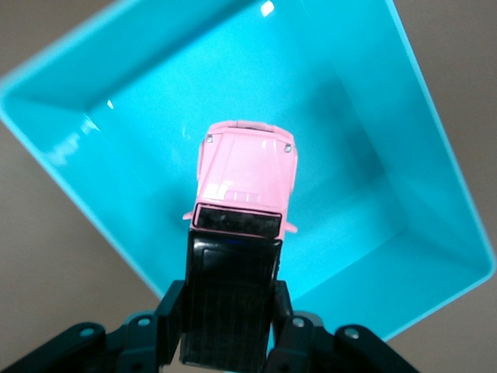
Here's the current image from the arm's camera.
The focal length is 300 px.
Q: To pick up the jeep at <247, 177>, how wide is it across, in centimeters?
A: around 4.7 cm
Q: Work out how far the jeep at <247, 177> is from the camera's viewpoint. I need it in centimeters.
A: around 14.4 cm
